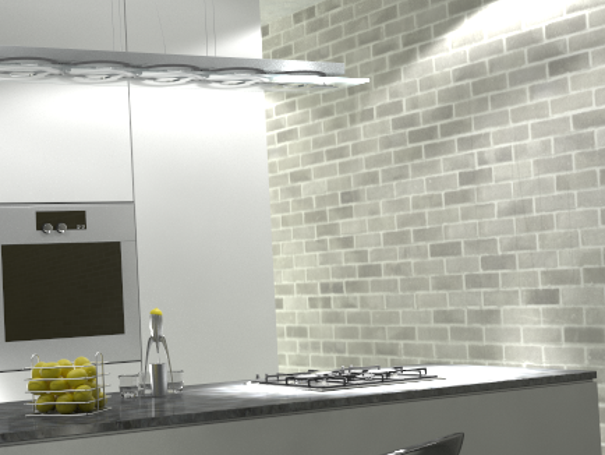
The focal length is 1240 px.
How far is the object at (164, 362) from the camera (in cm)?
404.1
